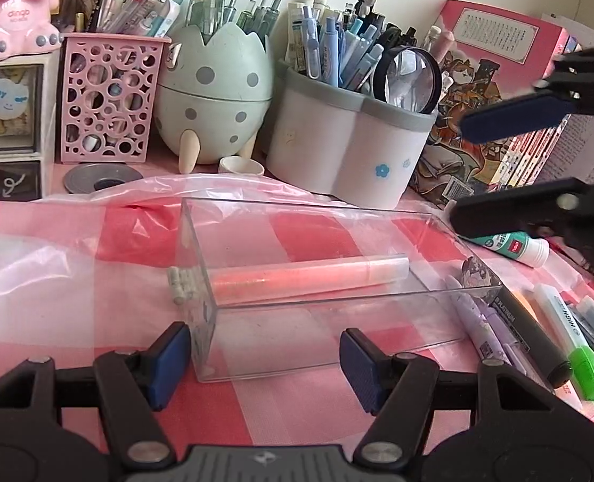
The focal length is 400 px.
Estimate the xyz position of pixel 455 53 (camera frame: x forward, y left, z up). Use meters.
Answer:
(0.379, -0.179, 0.206)

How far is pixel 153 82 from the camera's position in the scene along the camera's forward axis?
256 millimetres

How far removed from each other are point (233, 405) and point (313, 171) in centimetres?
20.7

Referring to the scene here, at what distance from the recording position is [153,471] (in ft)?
0.169

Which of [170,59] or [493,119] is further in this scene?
[170,59]

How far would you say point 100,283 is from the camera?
0.560ft

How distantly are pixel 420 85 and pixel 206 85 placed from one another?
6.76 inches

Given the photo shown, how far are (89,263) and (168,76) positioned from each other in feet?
0.499

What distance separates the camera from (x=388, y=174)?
30.6 cm

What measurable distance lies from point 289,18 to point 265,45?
0.029m

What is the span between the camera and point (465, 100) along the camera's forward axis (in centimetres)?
36.8

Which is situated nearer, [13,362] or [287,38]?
[13,362]

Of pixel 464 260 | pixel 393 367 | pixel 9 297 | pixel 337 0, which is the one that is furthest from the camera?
pixel 337 0

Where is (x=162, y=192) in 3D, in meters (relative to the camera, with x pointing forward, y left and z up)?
(0.231, 0.081, 0.030)

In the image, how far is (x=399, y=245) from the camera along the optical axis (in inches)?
11.64

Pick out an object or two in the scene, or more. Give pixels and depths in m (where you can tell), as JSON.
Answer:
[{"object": "plastic bag", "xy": [22, 256], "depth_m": 0.150}, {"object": "clear plastic box", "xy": [367, 299]}, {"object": "egg-shaped holder", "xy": [213, 86], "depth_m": 0.256}, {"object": "orange highlighter", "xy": [309, 275], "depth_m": 0.209}, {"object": "grey pen cup", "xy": [346, 144], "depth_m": 0.298}, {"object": "pink lattice pen cup", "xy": [106, 102], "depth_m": 0.249}]

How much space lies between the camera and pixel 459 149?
0.372m

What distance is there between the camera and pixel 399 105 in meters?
0.285
